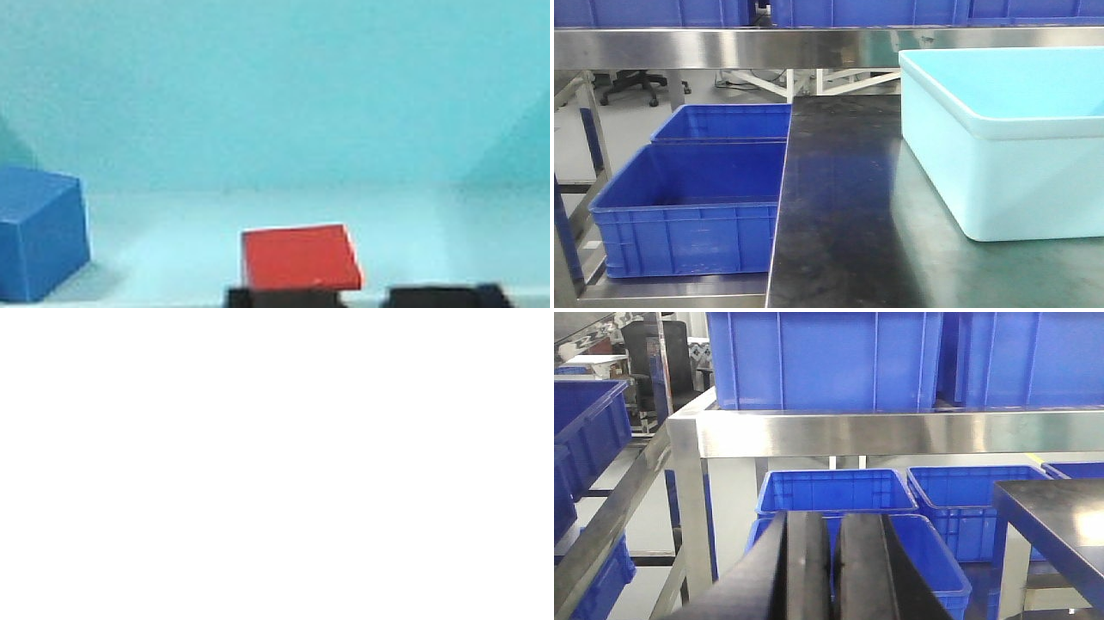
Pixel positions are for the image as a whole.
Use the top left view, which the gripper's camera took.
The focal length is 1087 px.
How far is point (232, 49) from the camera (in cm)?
43.1
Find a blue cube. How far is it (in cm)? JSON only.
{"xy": [12, 232], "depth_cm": 36.5}
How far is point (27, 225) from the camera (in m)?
0.368
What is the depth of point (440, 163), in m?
0.450
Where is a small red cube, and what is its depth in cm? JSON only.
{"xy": [300, 260], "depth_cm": 34.2}
